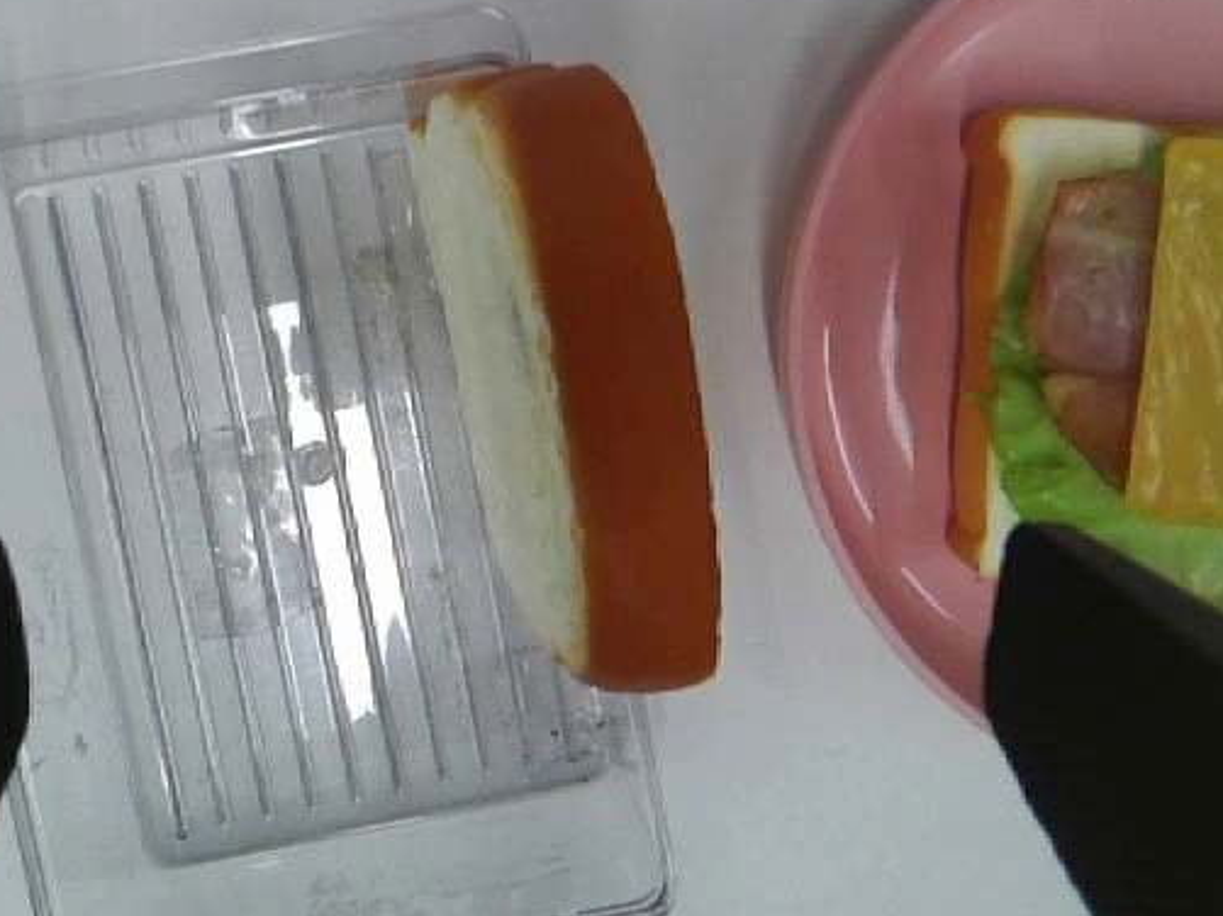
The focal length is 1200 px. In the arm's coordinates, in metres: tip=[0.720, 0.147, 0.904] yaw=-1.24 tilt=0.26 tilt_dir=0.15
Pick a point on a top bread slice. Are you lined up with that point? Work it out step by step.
Top bread slice: pixel (561, 378)
Going straight down, the gripper lands at: (462, 372)
Offset right in the image ≈ 0.009 m
Offset up in the image ≈ 0.018 m
Image right, in the arm's axes = (cos(yaw), sin(yaw)) = (cos(-1.24), sin(-1.24)) = (0.325, -0.946)
Image up, in the arm's axes = (-sin(yaw), cos(yaw)) = (0.946, 0.325)
Move = offset right × image right + offset up × image up = 0.009 × (0.325, -0.946) + 0.018 × (0.946, 0.325) = (0.020, -0.003) m
New position = tip + move = (0.720, 0.147) + (0.020, -0.003) = (0.740, 0.144) m
Distance to move = √(0.020² + (-0.003)²) = 0.02022 m
Lined up (within 0.02 m)? 0.02022 ≥ 0.02, so no
